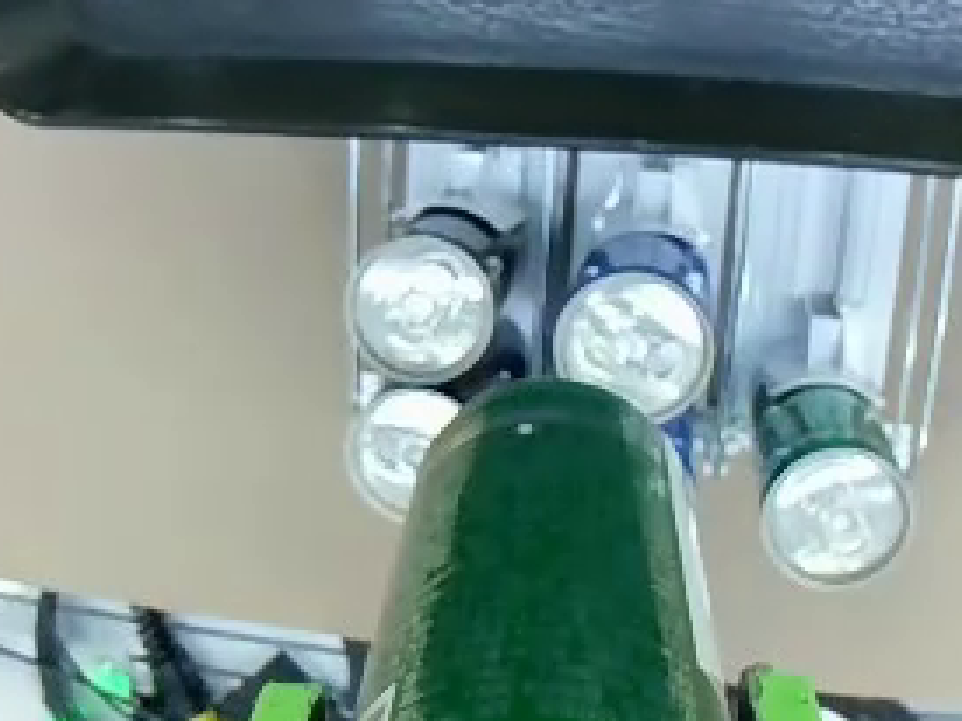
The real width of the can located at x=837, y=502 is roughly 0.05 m.
